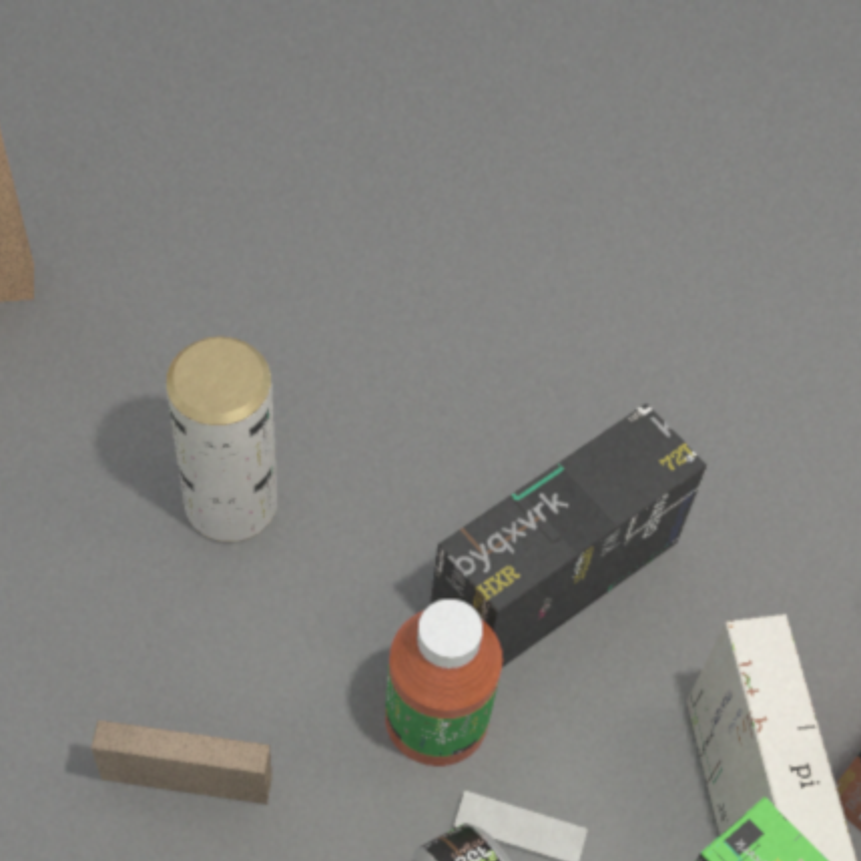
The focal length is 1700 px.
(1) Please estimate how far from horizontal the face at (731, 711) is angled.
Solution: 90°
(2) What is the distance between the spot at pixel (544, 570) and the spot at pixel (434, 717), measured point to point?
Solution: 9.3 centimeters
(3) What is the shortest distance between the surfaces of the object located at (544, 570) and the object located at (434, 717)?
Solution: 0.5 centimeters
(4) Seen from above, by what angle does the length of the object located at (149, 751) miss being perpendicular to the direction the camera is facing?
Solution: 7°
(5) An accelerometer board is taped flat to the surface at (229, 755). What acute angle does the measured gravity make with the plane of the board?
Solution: 89°
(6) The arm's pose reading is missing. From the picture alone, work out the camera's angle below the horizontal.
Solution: 58°
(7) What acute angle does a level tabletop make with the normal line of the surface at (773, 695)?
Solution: 90°
